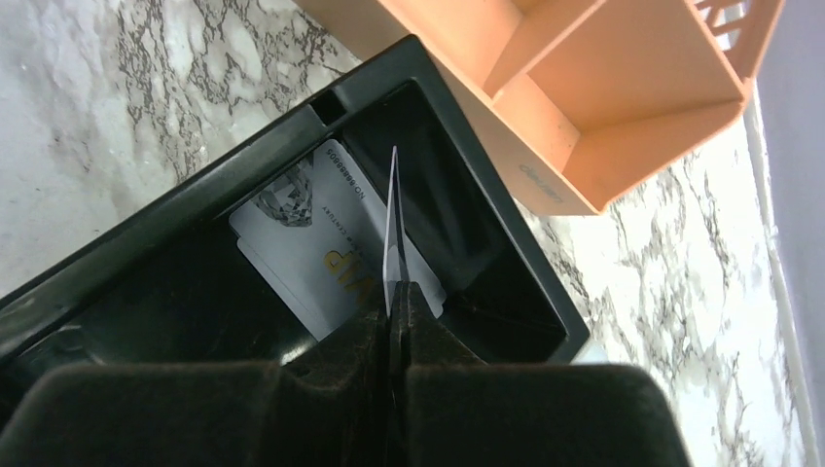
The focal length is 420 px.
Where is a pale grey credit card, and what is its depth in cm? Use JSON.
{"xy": [310, 224], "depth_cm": 17.1}
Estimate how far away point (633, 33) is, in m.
0.178
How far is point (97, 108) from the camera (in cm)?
14.4
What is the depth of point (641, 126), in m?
0.217
